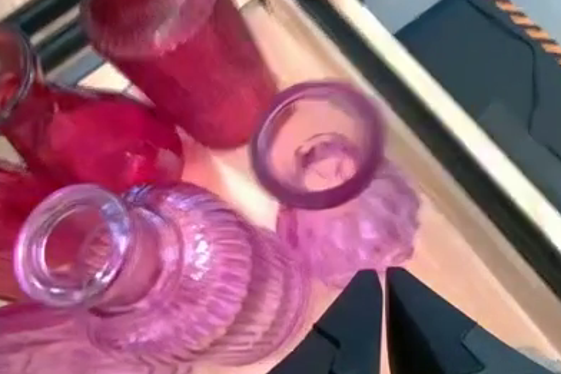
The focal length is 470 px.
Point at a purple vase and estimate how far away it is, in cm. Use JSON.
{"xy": [186, 280], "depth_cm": 13.1}
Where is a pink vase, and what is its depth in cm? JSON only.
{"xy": [90, 136], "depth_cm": 20.1}
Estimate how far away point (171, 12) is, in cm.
16.9
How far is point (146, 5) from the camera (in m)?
0.17
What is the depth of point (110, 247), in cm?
11.0
